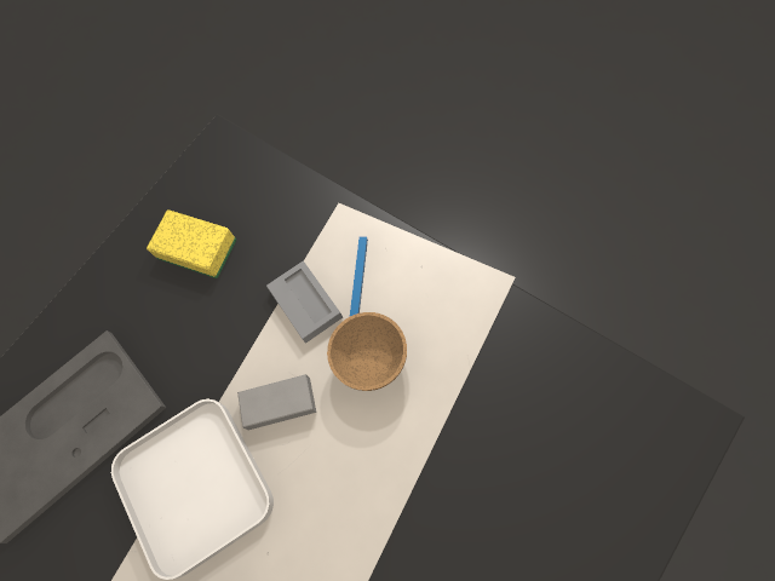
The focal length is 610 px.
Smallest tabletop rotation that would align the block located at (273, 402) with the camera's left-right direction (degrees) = 13
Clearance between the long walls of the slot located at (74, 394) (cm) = 4
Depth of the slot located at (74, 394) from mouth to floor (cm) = 1
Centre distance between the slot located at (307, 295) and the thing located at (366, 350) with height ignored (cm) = 10
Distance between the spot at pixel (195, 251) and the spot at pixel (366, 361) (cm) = 24
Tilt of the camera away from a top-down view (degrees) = 22
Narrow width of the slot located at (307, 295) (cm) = 2
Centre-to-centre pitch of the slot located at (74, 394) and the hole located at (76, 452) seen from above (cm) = 7
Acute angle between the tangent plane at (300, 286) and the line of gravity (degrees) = 89
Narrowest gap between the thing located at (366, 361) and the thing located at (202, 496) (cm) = 12
